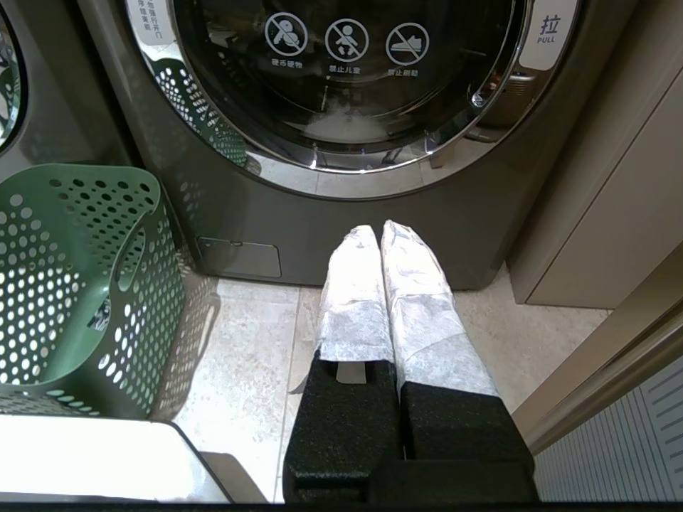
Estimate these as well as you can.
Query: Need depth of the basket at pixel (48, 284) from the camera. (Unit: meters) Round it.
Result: 0.85 m
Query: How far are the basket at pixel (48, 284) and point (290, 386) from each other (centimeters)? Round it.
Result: 49 cm
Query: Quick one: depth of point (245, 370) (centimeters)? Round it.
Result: 88 cm
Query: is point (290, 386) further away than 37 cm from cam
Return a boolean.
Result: true
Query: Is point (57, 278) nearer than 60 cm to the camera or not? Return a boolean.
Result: false
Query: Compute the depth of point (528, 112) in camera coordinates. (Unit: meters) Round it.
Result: 0.62 m
